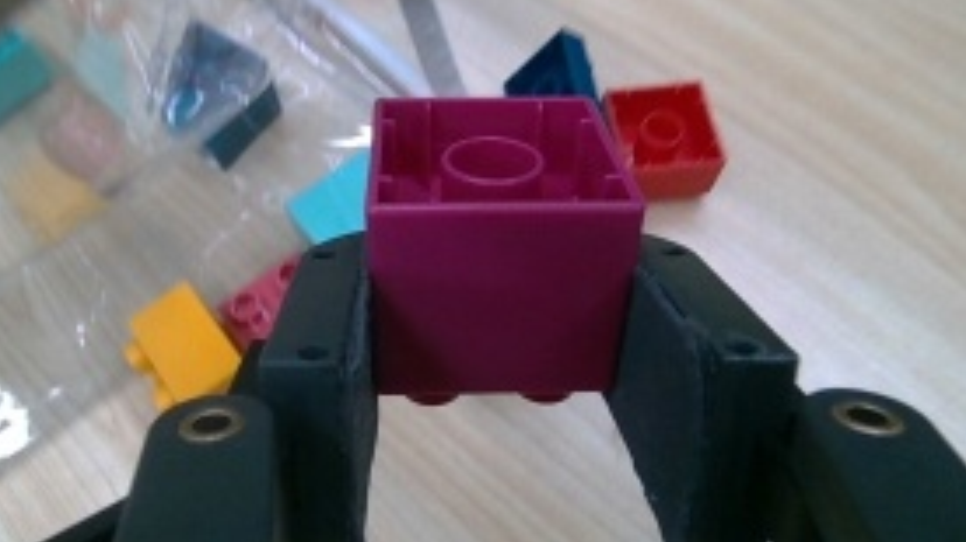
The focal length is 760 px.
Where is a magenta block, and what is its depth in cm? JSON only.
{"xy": [505, 201], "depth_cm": 9.3}
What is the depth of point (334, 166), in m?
0.261
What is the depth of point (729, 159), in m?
0.254
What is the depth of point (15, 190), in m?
0.264
